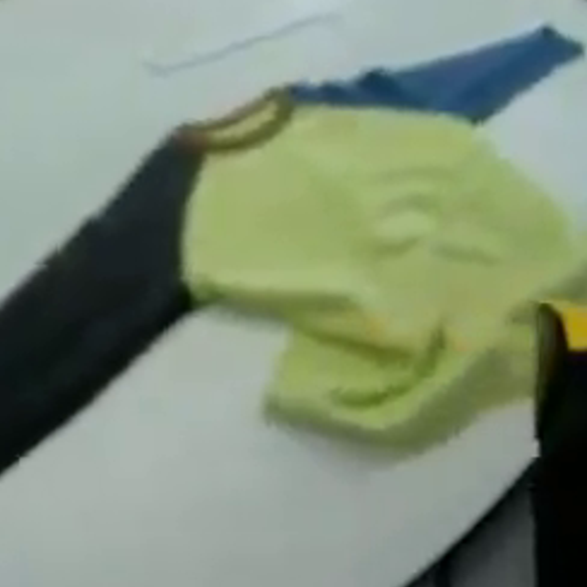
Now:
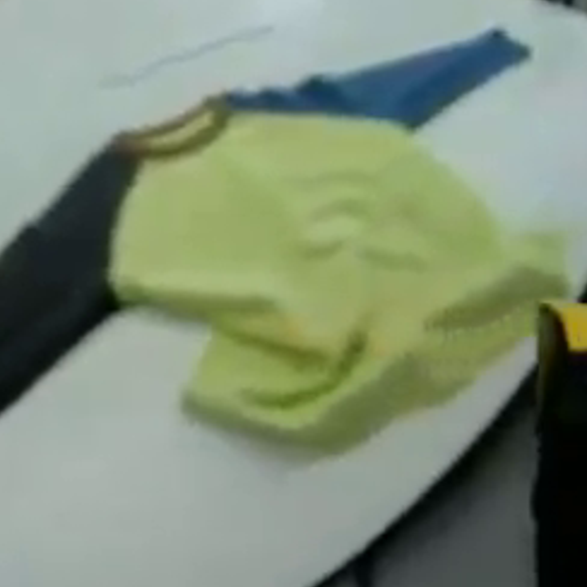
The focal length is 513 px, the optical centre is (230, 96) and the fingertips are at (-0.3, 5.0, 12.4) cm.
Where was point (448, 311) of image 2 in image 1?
[525, 307]
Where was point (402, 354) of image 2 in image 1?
[485, 351]
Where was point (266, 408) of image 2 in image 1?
[352, 408]
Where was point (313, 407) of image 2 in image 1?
[399, 406]
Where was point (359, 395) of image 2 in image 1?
[444, 393]
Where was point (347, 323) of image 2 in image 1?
[429, 320]
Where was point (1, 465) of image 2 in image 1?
[73, 466]
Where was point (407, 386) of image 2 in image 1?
[490, 382]
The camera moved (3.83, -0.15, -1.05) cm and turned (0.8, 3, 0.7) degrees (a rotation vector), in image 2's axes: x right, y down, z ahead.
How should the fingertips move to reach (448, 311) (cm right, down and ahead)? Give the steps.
Match in image 1: (525, 307)
Lens distortion: too large to triangulate
Depth ≈ 30.0 cm
Right of the camera ≈ 14.6 cm
Down from the camera ≈ 14.5 cm
From the fingertips = (right, down, depth) - fingertips = (14.6, 14.5, 30.0) - (-0.3, 5.0, 12.4) = (14.9, 9.5, 17.6) cm
Between the fingers? no
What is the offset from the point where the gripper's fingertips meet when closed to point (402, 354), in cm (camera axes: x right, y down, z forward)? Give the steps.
Match in image 1: (485, 351)
Lens distortion: too large to triangulate
Depth ≈ 28.0 cm
Right of the camera ≈ 10.8 cm
Down from the camera ≈ 16.3 cm
From the fingertips = (right, down, depth) - fingertips = (10.8, 16.3, 28.0) - (-0.3, 5.0, 12.4) = (11.1, 11.3, 15.6) cm
Between the fingers? no
